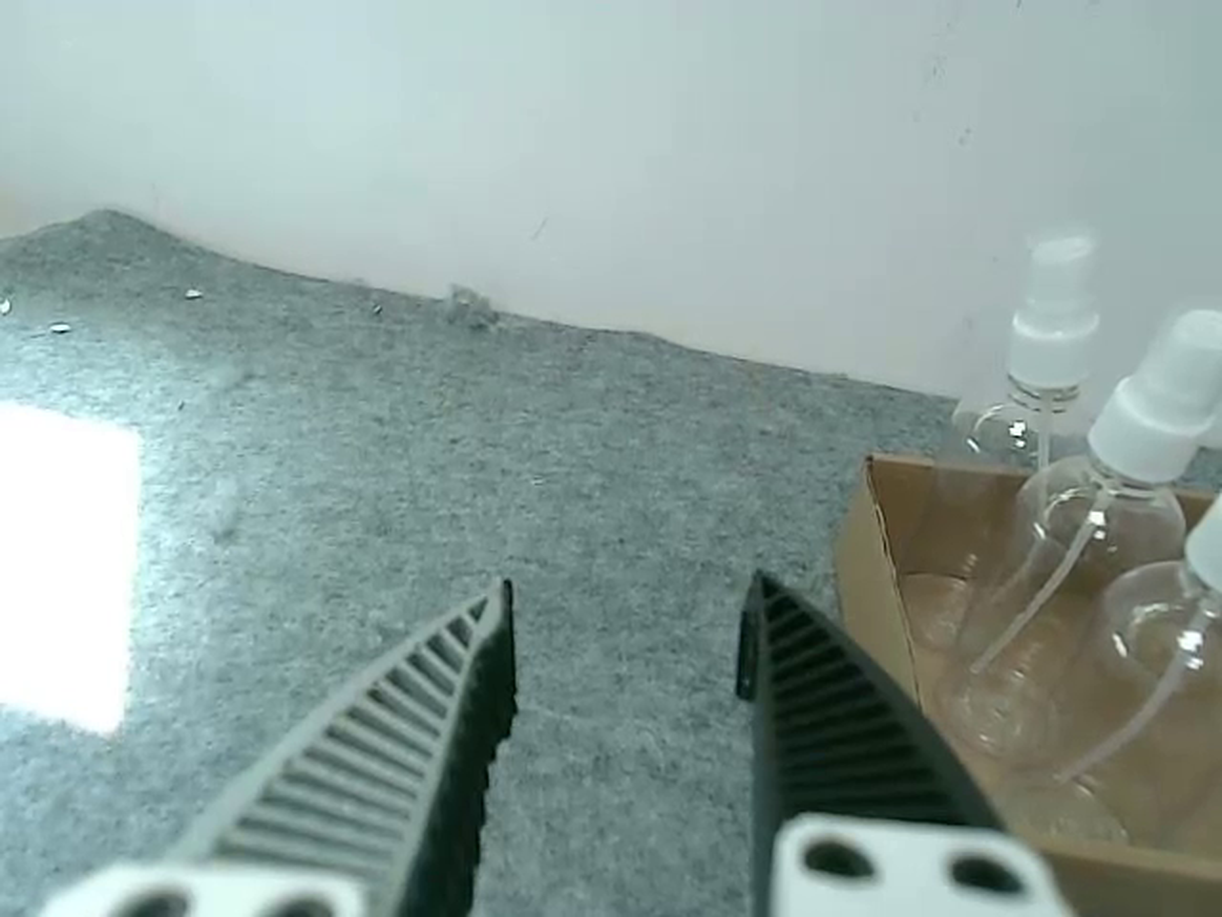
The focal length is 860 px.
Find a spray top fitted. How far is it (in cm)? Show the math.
Location: (1054, 325)
Edge pixels: (1041, 389), (1075, 232)
Size in the image = sqrt((1075 - 1041)^2 + (389 - 232)^2) = 161 px
Real size: about 4.4 cm
Distance = focal length * real size / size in the image = 860 * 4.4 / 161 = 23.5 cm
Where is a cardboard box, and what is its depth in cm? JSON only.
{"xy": [1110, 879], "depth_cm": 19.2}
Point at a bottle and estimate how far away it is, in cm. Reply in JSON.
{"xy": [1003, 430], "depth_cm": 26.2}
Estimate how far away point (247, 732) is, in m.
0.261
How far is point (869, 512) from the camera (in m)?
0.301
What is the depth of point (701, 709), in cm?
28.2
